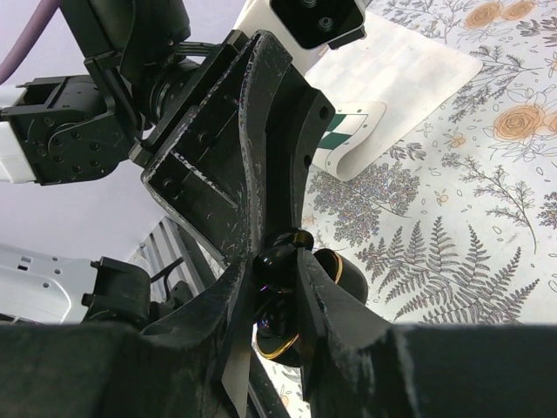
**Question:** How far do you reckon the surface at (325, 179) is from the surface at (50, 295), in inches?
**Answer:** The actual distance between the surface at (325, 179) and the surface at (50, 295) is close to 13 inches.

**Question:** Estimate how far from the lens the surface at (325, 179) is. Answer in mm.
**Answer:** The surface at (325, 179) has a depth from the camera of 473 millimeters.

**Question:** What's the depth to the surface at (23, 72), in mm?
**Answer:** Relative to the camera, the surface at (23, 72) sits at a depth of 551 millimeters.

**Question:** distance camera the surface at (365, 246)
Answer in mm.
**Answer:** The estimated depth of the surface at (365, 246) from the camera is 380 millimeters.

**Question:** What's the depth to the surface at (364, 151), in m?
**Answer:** The camera is separated from the surface at (364, 151) by 0.45 meters.

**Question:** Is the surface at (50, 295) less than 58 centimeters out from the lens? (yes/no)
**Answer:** Yes.

